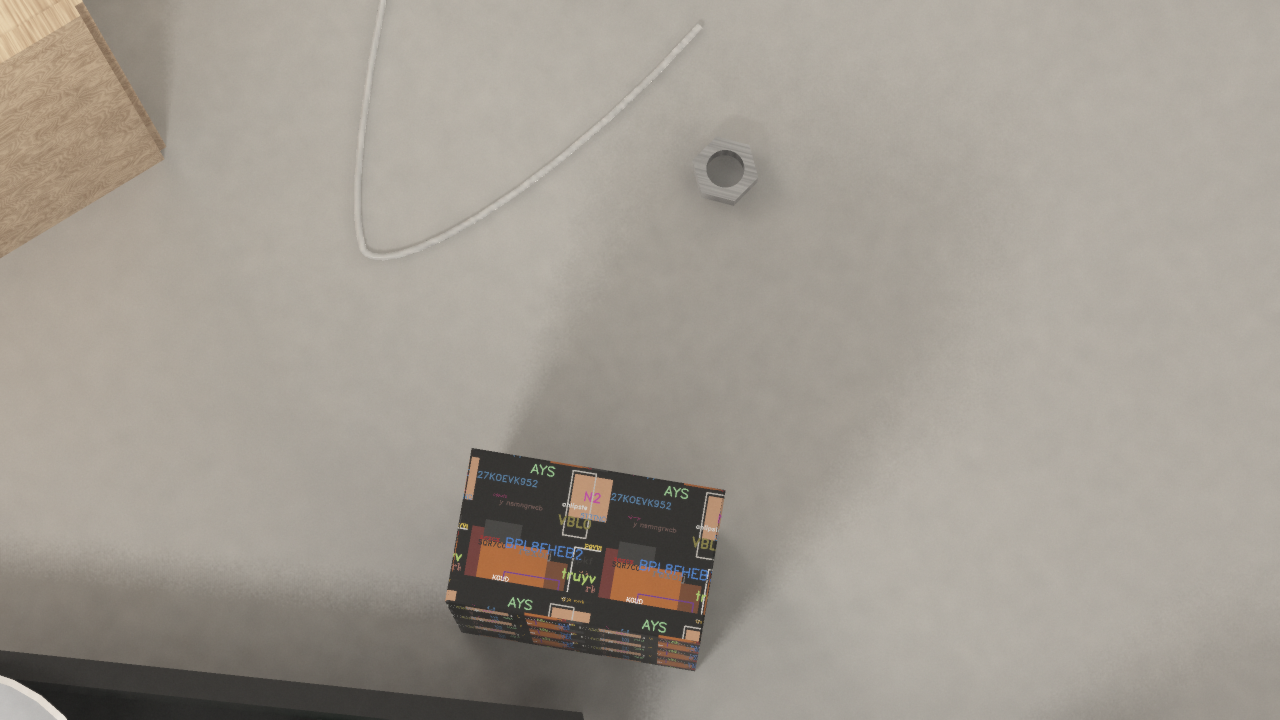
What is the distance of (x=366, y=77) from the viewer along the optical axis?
2073mm

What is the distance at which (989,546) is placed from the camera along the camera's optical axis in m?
2.05

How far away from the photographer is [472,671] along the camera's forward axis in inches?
80.43

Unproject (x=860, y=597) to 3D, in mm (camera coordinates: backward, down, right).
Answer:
(-2047, 103, 95)

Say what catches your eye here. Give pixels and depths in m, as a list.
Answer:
- nut (730, 150): 2.058 m

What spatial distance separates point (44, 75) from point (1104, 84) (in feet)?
1.66

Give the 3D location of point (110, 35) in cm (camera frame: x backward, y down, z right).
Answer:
(-207.8, -14.3, -23.3)

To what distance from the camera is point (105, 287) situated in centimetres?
206.4

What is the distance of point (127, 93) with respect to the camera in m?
1.94

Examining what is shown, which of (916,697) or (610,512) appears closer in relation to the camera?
(610,512)

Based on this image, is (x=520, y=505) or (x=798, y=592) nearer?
(x=520, y=505)

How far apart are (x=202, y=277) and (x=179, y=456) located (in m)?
0.08

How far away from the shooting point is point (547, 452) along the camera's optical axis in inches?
80.90

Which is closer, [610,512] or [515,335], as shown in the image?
[610,512]

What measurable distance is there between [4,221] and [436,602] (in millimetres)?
248

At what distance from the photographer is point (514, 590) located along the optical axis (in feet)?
6.13

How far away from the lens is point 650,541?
187.2 cm
